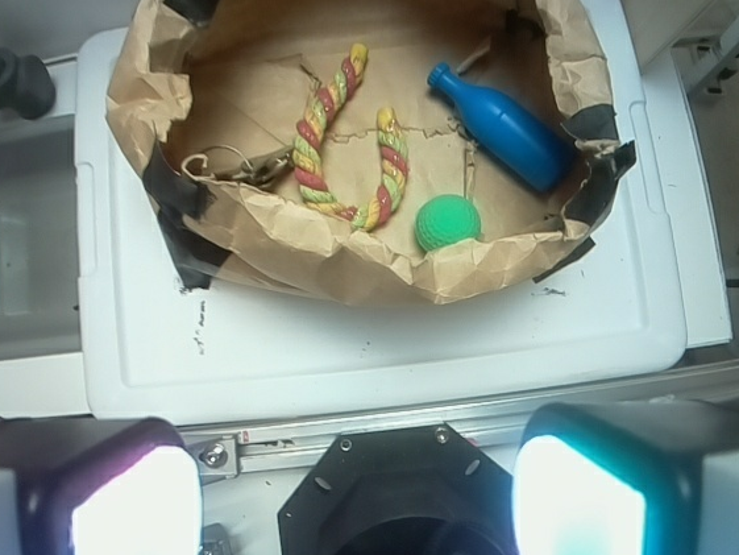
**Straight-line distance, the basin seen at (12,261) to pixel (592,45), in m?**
0.40

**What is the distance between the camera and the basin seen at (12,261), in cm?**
30

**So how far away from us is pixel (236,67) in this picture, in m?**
0.30

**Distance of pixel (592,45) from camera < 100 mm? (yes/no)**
No.

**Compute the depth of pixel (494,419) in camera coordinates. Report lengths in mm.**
286

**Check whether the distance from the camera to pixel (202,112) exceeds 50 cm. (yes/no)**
No.

